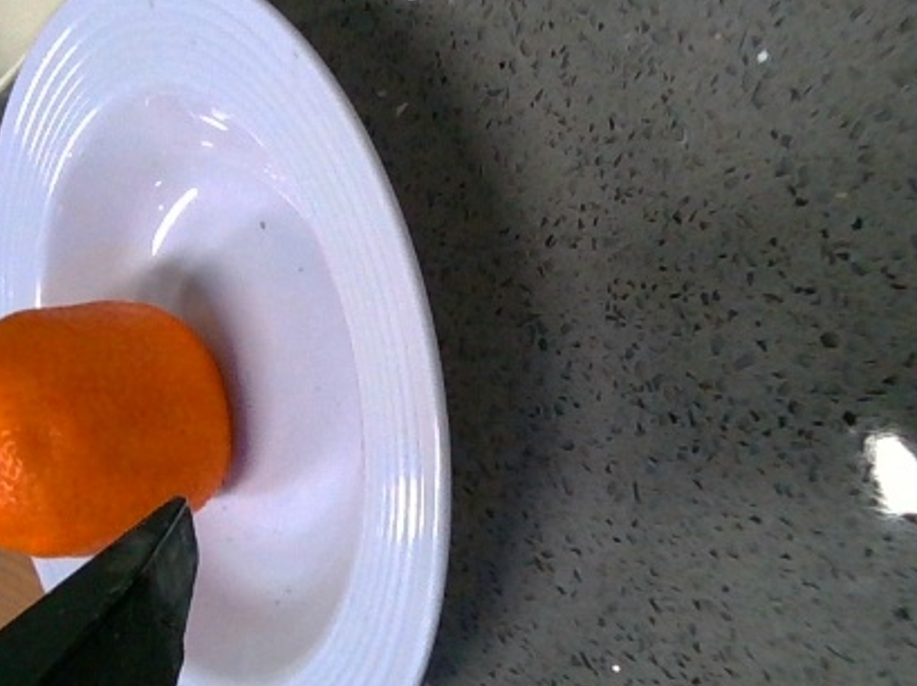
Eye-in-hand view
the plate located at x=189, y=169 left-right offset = left by 0.09m
